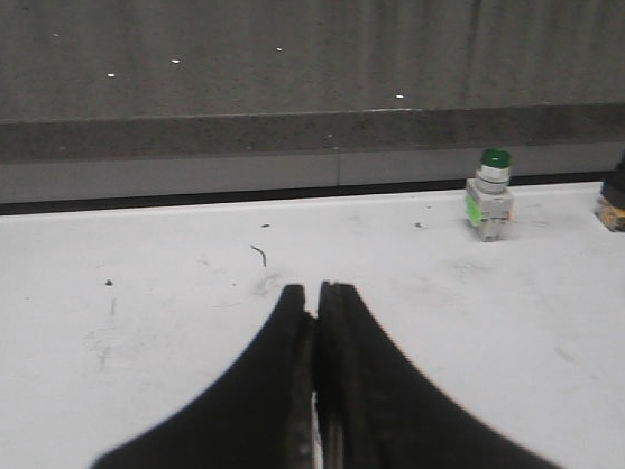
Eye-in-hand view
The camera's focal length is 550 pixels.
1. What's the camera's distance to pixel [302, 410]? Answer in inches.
Its depth is about 3.0 inches.
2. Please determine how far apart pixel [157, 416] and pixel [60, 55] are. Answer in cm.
About 46.3 centimetres apart.
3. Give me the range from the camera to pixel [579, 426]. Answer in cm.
Around 34.9 centimetres.
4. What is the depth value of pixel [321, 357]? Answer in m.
Maybe 0.108 metres.
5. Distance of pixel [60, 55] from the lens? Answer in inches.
Somewhere near 24.7 inches.
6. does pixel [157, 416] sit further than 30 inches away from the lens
no
